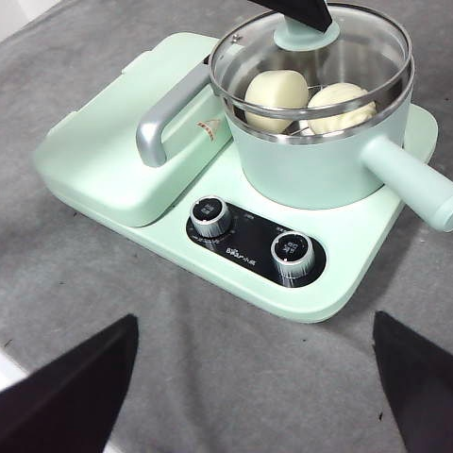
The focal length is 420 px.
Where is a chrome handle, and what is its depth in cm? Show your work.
Pixel: (151, 125)
Opposite edges: (142, 159), (191, 71)
Apparent size = √((191 − 142)² + (159 − 71)²) = 101 px
True size ≈ 9.9 cm
Depth = focal length × true size ÷ apparent size = 420 × 9.9 ÷ 101 = 41.2 cm
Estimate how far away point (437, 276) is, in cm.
37.6
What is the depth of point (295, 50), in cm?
34.6
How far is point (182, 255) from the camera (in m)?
0.37
